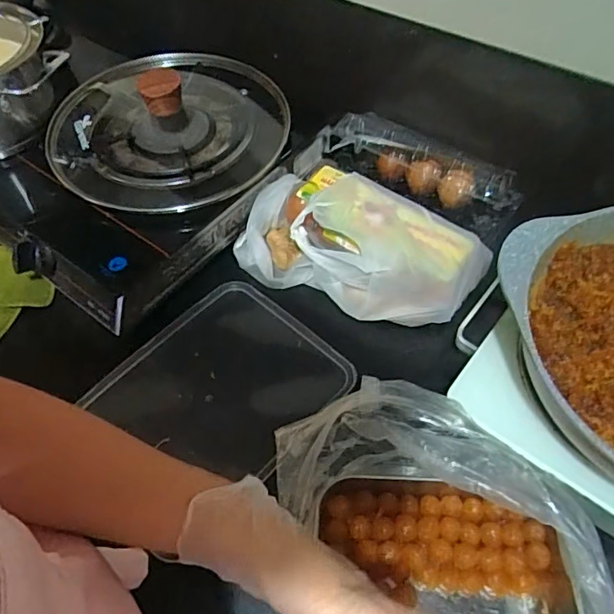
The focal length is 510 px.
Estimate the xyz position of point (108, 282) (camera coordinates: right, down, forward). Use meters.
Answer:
(-0.199, -0.025, 0.516)

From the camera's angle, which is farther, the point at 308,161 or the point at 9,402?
the point at 308,161

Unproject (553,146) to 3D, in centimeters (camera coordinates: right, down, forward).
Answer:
(31.4, -20.4, 65.5)

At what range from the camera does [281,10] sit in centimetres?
69.8

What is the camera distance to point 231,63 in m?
0.69

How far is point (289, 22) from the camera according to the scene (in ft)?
2.35

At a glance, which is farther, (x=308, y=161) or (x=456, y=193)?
(x=308, y=161)

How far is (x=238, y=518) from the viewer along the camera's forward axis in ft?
1.01

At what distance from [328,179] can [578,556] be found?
0.44m

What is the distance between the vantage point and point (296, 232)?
1.912 feet

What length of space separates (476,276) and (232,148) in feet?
1.05

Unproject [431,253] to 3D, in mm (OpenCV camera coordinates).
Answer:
(133, -57, 548)

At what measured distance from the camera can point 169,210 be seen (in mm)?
542

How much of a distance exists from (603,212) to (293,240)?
318 mm

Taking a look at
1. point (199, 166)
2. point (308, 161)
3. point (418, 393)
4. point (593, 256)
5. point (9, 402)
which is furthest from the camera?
point (308, 161)

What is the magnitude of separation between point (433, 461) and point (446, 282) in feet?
0.64

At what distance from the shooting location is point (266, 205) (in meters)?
0.61

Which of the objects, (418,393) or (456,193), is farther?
(456,193)

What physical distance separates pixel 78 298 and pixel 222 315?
0.17m

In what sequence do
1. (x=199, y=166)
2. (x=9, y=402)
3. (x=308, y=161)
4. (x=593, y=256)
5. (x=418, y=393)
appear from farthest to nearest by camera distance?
(x=308, y=161), (x=199, y=166), (x=593, y=256), (x=418, y=393), (x=9, y=402)

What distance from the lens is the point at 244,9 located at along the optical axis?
73.7 cm

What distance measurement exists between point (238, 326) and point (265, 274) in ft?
0.26

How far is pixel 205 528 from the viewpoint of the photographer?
30.9cm
